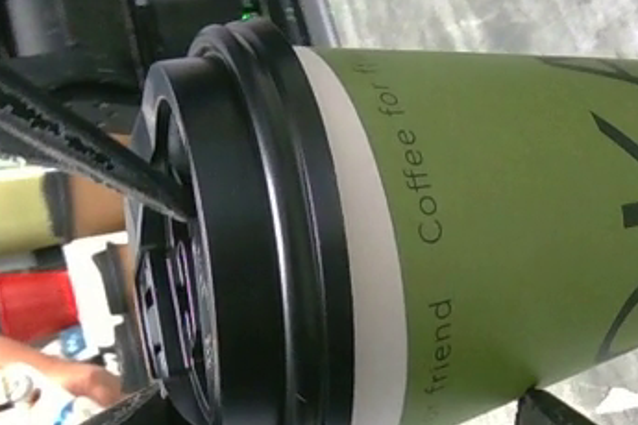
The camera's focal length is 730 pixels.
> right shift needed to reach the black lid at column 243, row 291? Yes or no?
No.
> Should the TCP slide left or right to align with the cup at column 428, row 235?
right
